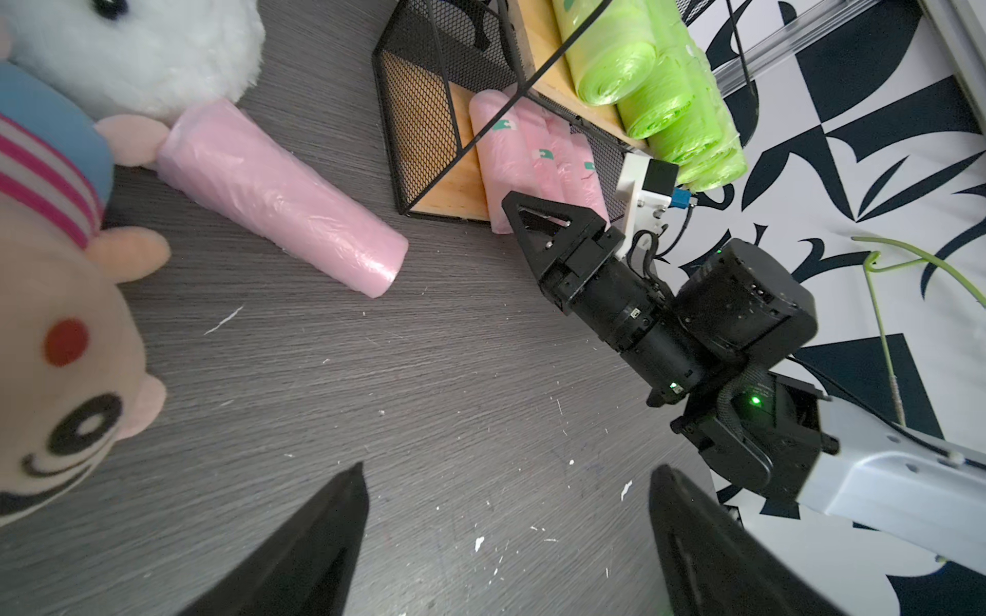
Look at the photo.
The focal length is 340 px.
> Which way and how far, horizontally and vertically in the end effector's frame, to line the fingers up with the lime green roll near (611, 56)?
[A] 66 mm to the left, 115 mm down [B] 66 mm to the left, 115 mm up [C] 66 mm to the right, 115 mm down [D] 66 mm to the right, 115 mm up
D
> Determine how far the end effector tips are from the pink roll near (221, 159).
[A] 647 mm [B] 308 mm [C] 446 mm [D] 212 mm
D
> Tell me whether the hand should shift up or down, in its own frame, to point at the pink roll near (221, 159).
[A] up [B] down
A
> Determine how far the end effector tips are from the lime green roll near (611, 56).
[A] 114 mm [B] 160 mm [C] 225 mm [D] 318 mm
C
